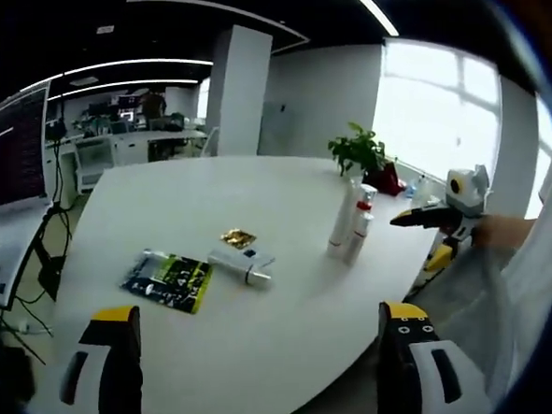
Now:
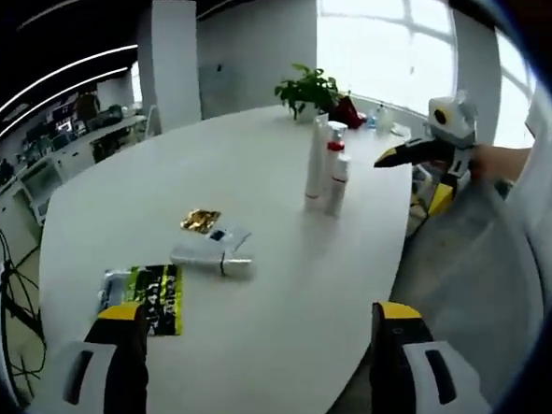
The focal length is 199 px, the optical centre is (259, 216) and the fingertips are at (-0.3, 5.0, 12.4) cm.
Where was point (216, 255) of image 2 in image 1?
[245, 266]
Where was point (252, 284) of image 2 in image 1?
[268, 296]
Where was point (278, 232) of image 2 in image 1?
[299, 264]
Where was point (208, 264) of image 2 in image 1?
[238, 271]
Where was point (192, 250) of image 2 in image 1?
[228, 257]
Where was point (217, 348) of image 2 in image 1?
[223, 333]
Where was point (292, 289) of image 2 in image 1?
[298, 308]
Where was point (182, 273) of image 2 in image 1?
[212, 271]
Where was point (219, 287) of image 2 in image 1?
[240, 290]
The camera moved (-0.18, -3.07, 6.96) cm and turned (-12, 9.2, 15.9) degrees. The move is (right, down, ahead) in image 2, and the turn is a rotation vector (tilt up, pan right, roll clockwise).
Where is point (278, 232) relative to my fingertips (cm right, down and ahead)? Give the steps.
Same point in image 1: (299, 264)
Lens distortion: too large to triangulate
Depth by eye ≈ 34.8 cm
Right of the camera = (x − centre x) × depth ÷ focal length = (278 − 259) × 34.8 ÷ 199 = 3.3 cm
Down from the camera = (y − centre y) × depth ÷ focal length = (232 − 216) × 34.8 ÷ 199 = 2.8 cm
From the fingertips = (right, down, depth) − fingertips = (3.3, 2.8, 34.8) − (-0.3, 5.0, 12.4) = (3.6, -2.2, 22.4) cm
Between the fingers? no
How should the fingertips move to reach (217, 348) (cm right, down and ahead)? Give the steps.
Same point in image 1: (223, 333)
Lens distortion: too large to triangulate
Depth by eye ≈ 19.5 cm
Right of the camera ≈ -5.0 cm
Down from the camera ≈ 15.7 cm
From the fingertips = (right, down, depth) − fingertips = (-5.0, 15.7, 19.5) − (-0.3, 5.0, 12.4) = (-4.7, 10.7, 7.1) cm
Between the fingers? no
